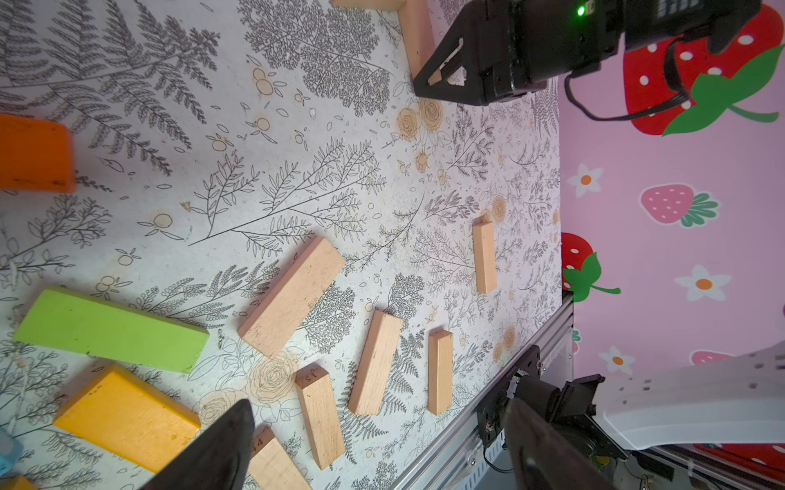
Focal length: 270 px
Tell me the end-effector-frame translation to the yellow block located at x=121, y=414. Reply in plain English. 14.1 cm to the left, 5.1 cm down and 3.3 cm forward in the hand's frame.
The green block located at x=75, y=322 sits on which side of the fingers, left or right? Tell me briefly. Left.
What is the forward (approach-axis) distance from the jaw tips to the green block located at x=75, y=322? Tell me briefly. Around 4.4 cm to go.
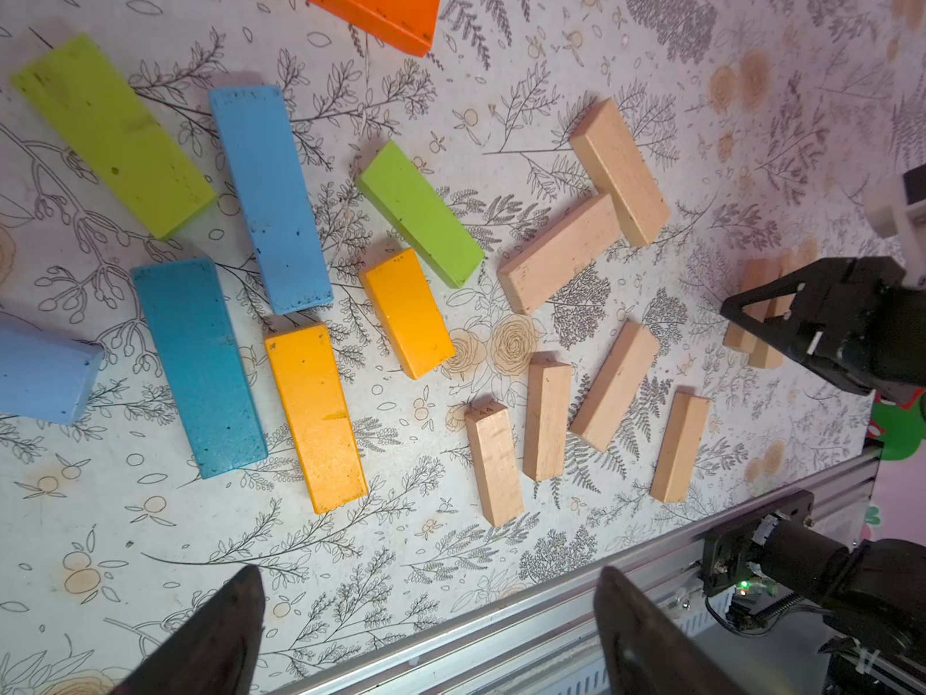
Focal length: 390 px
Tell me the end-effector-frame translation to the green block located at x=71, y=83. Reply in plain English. 12.7 cm to the left, 10.8 cm up and 10.1 cm forward in the hand's frame.
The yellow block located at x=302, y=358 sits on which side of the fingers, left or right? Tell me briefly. Left.
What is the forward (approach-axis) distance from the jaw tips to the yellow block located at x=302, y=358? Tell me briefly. Around 10.4 cm to go.
